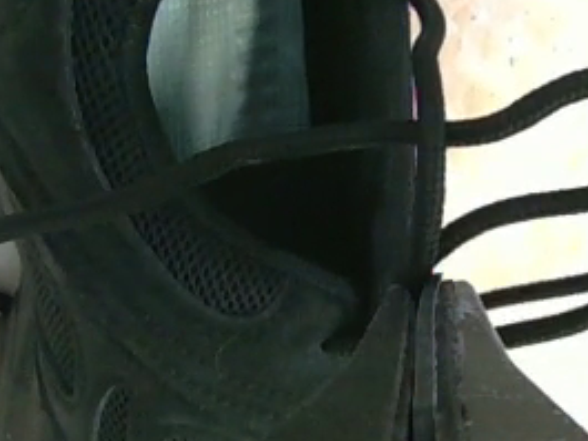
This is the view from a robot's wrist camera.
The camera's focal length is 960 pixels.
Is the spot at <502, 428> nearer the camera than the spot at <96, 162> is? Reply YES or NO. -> YES
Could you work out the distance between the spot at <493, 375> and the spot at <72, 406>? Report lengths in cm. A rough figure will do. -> Approx. 12 cm
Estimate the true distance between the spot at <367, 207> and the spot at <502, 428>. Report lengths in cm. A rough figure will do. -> Approx. 9 cm
